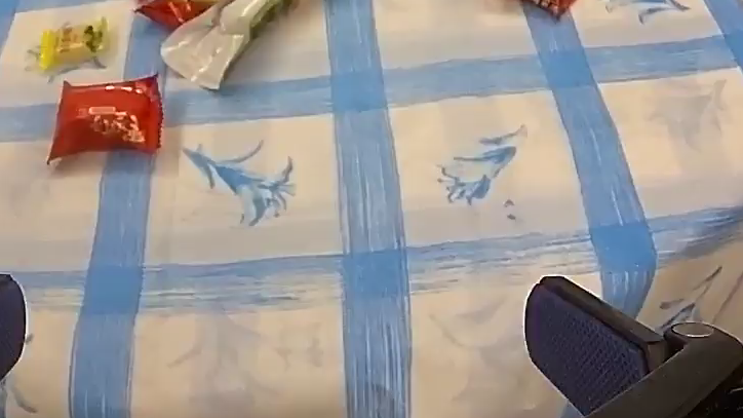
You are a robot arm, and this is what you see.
If the items were numbered upward starting from the bottom of the picture, which of the glossy red packet near (109, 119) or the crinkled silver foil pouch gets the larger number?

the crinkled silver foil pouch

If the glossy red packet near (109, 119) tows the crinkled silver foil pouch behind it, which way is the pair heading in the image, right or left?

left

From the camera's view, to catch the crinkled silver foil pouch before it topples sideways into the glossy red packet near (109, 119), put the support on its left or right side?

left

